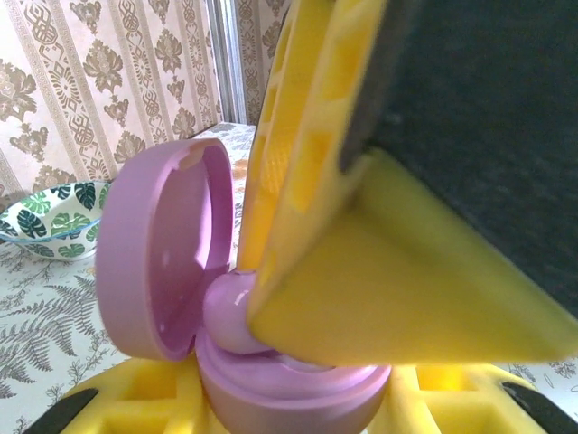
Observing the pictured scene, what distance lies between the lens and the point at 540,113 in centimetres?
2.5

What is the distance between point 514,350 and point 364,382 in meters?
0.03

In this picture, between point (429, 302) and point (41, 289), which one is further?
point (41, 289)

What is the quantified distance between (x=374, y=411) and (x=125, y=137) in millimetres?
616

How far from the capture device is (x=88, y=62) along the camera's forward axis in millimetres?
498

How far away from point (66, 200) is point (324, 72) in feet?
1.56

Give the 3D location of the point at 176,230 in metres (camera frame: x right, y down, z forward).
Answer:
(-0.027, 0.003, 0.082)

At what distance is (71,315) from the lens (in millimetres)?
325

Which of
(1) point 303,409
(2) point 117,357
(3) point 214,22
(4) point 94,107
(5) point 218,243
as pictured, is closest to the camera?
(1) point 303,409

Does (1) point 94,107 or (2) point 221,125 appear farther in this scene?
(2) point 221,125

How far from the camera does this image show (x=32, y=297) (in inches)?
13.64

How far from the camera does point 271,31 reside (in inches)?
27.32

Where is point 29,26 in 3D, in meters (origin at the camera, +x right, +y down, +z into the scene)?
(-0.319, -0.232, 0.424)

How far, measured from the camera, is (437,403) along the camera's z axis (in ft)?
0.18

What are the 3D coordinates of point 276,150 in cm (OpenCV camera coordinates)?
(-0.3, -1.3, 6.6)

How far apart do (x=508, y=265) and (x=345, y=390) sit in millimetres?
37

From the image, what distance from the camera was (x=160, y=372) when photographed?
0.220 ft

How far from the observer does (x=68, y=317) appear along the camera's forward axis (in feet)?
1.06

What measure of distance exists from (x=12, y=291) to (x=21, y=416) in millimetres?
155

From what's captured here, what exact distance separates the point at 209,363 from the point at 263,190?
0.03 metres

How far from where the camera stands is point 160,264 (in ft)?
0.24

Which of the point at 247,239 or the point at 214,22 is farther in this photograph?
the point at 214,22

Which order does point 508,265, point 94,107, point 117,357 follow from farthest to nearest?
point 94,107, point 117,357, point 508,265
